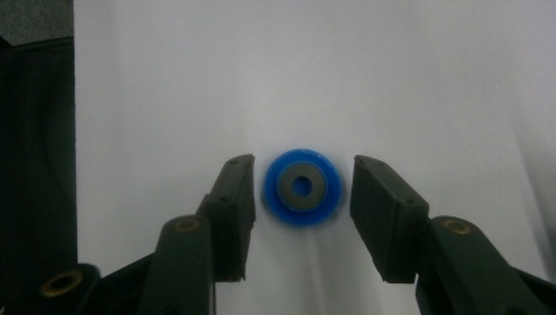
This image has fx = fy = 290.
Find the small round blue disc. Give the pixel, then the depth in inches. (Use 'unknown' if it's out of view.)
(302, 188), 4.4 inches
